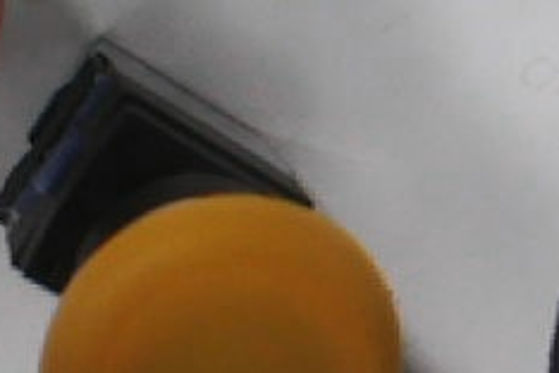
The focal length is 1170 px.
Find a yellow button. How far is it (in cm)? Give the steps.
Pixel: (223, 347)
Opposite edges: (41, 369), (400, 369)
Size in the image = 400 - 41 = 359 px
Real size ≈ 3.7 cm
Depth = focal length × real size / size in the image = 1170 × 3.7 / 359 = 12.1 cm
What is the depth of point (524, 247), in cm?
20.9
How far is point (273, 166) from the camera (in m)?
0.174
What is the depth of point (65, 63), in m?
0.184
